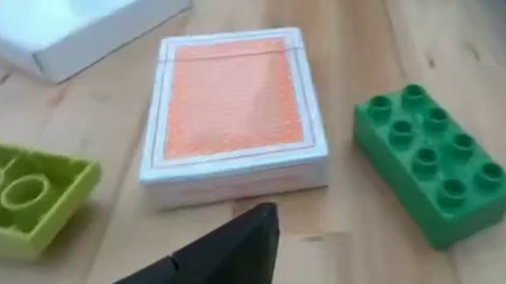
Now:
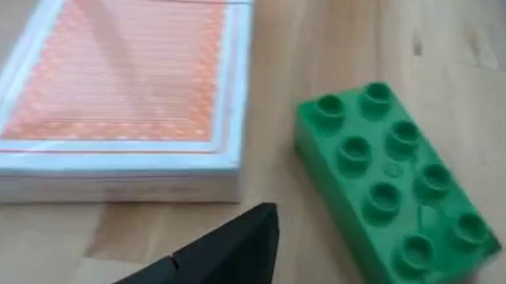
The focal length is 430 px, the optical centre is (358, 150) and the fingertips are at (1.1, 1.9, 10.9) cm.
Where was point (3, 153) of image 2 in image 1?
[169, 167]
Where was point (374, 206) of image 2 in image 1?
[421, 163]
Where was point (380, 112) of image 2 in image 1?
[415, 105]
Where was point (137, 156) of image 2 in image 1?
[258, 157]
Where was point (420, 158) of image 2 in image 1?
[450, 131]
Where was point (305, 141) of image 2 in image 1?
[364, 132]
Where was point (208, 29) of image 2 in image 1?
[279, 69]
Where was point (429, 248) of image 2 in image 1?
[463, 186]
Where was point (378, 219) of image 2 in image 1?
[424, 173]
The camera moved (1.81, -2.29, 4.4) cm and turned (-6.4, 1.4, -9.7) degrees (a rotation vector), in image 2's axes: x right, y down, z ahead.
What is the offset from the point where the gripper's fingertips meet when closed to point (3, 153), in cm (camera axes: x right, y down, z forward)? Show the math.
In image 1: (169, 167)
Lens distortion: small
With the camera's turn undone = (169, 167) rotated by (6.4, -1.4, 9.7) degrees = (159, 85)
Shift in x = 159 − 3 = 156 px
Pixels from centre = 159 − 358 = -199 px
Depth = (focal length × move right − pixels from centre × move ahead) / shift = (430 × 1.81 − (-199) × 4.4) / 156 = (778.3 − (-875.6)) / 156 = 1653.9 / 156 = 10.6 cm
Right of the camera ≈ -8.9 cm
Down from the camera ≈ 0.1 cm
From the fingertips = (right, down, depth) − fingertips = (-8.9, 0.1, 10.6) − (1.1, 1.9, 10.9) = (-10.0, -1.8, -0.3) cm
Would closing now pinch that exact spot? no
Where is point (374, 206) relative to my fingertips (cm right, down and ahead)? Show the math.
In image 1: (421, 163)
Lens distortion: small
With the camera's turn undone = (421, 163) rotated by (6.4, -1.4, 9.7) degrees = (411, 125)
Shift in y = 125 − 206 = -81 px
Pixels from centre = 125 − 150 = -25 px
Depth = (focal length × move down − pixels from centre × move ahead) / shift = (430 × (-2.29) − (-25) × 4.4) / (-81) = (-984.7 − (-110)) / (-81) = -874.7 / (-81) = 10.8 cm
Right of the camera = (x − centre x) × depth / focal length = (374 − 358) × 10.8 / 430 = 0.4 cm
Down from the camera = (y − centre y) × depth / focal length = (206 − 150) × 10.8 / 430 = 1.4 cm
From the fingertips = (right, down, depth) − fingertips = (0.4, 1.4, 10.8) − (1.1, 1.9, 10.9) = (-0.7, -0.5, -0.1) cm
Would closing now pinch that exact spot? yes
